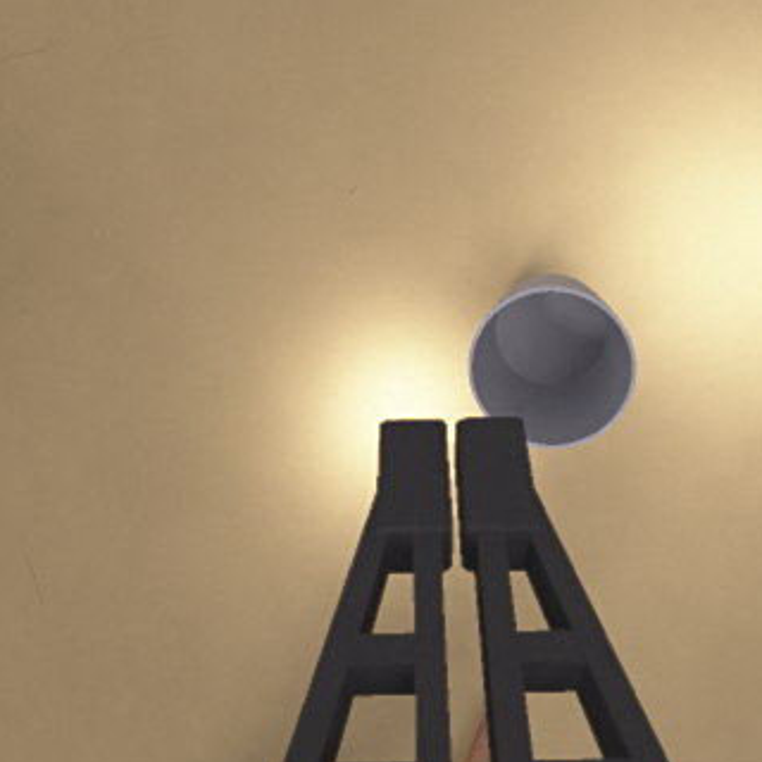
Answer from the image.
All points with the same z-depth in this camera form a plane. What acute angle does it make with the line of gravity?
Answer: About 71 deg
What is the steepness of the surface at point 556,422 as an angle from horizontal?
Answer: About 89 deg
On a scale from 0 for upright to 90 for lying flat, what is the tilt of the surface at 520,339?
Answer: About 90 deg
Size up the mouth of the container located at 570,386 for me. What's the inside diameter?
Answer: About 4.3 cm
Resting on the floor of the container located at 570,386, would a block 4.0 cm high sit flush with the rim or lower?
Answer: Yes
